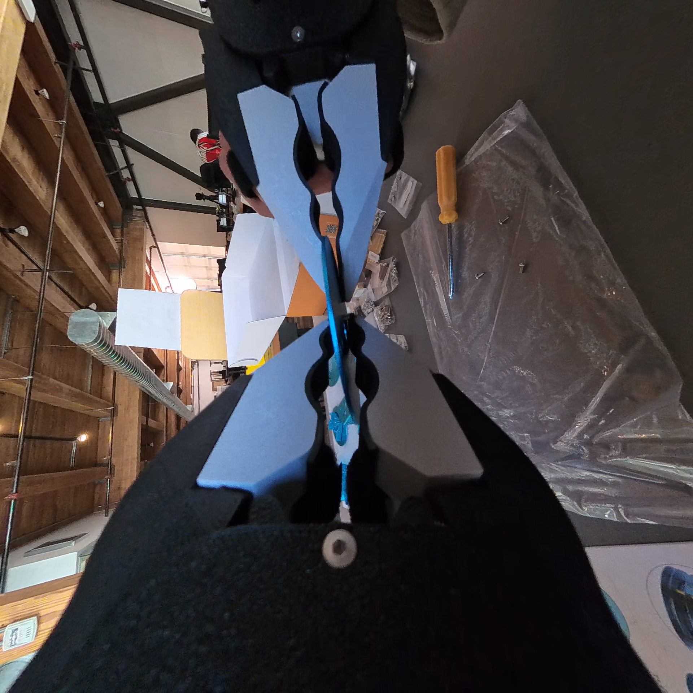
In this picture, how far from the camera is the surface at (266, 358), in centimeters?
Estimated at 144.2 centimeters.
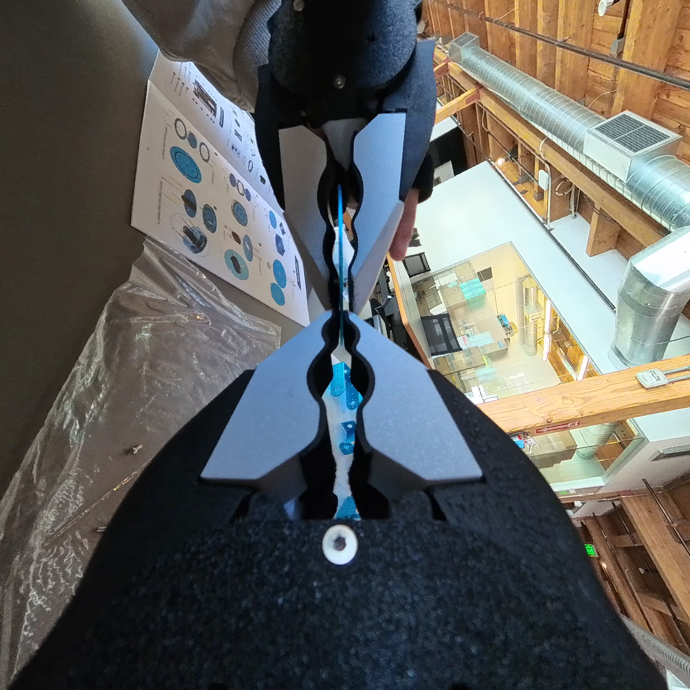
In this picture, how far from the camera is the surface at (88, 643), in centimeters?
Estimated at 4.0 centimeters.
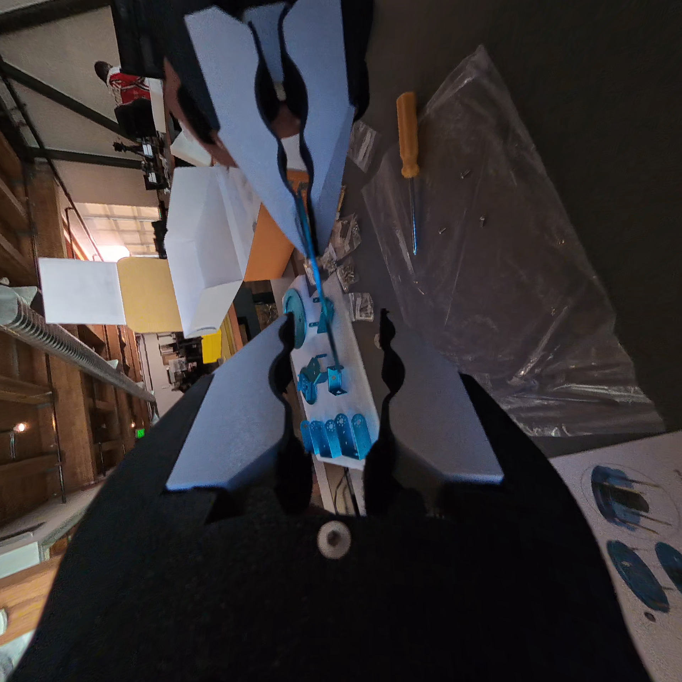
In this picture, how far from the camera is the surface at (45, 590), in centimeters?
Estimated at 170.9 centimeters.
